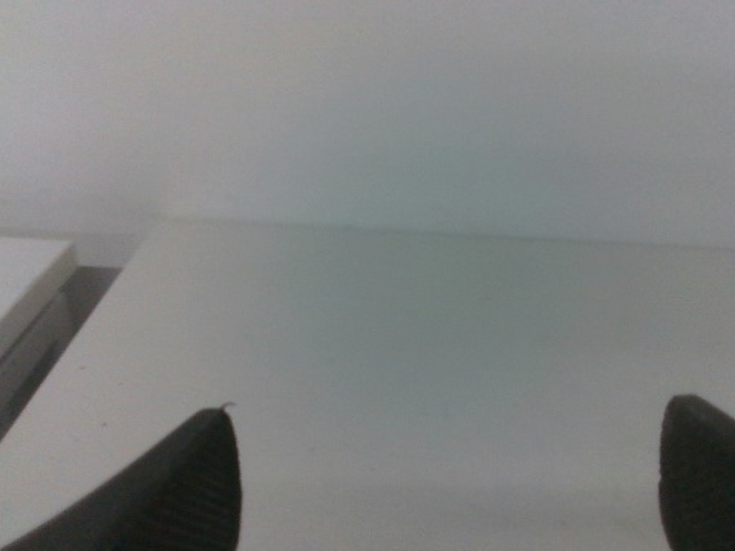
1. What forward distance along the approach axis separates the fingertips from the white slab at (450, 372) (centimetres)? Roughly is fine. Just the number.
30
